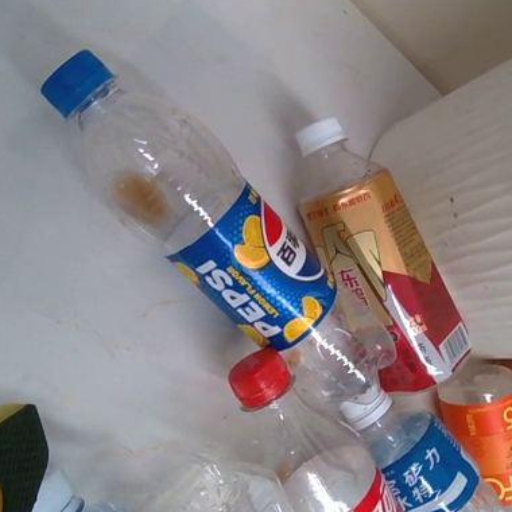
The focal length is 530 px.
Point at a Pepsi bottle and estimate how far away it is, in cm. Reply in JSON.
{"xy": [222, 240], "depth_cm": 24.9}
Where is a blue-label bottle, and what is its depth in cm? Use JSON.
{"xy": [425, 473], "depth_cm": 30.7}
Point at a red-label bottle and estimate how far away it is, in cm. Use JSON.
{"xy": [344, 509], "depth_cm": 25.6}
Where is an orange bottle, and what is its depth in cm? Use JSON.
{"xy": [496, 435], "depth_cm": 37.0}
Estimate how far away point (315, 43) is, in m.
0.424
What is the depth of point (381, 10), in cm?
48.3
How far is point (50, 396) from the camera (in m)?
0.231
